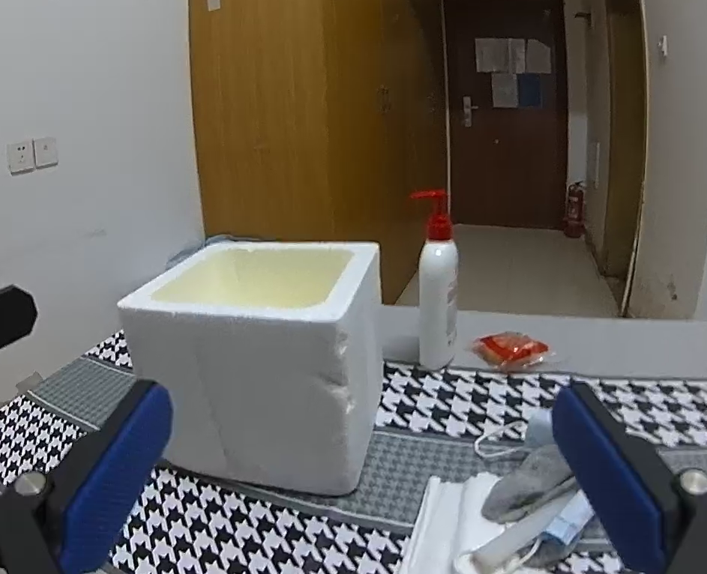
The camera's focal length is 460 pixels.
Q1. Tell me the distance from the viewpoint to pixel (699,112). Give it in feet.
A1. 3.6 ft

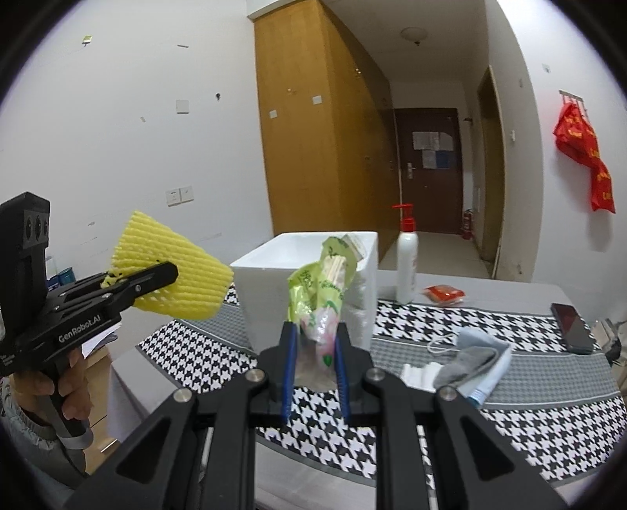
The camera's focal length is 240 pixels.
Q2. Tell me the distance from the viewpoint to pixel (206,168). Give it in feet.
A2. 4.0 ft

